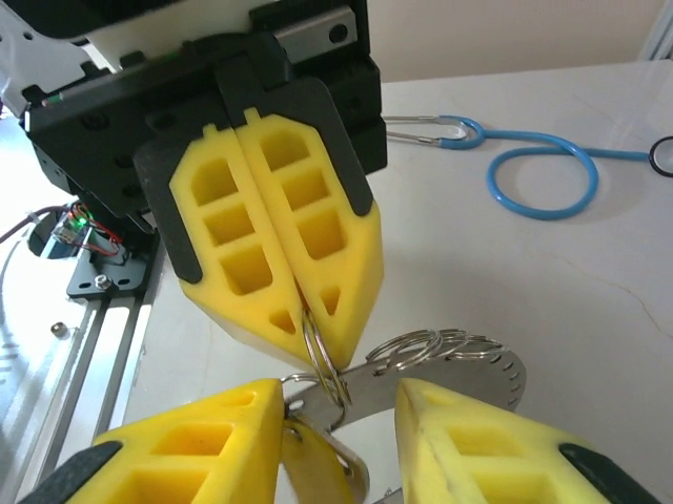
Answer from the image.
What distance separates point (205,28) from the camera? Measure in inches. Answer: 4.8 in
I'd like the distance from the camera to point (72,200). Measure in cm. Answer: 46.8 cm
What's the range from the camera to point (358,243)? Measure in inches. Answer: 3.9 in
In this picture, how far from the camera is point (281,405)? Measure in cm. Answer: 8.8 cm
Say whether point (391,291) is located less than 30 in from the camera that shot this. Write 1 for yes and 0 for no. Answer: 1
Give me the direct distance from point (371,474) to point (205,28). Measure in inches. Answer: 10.3 in
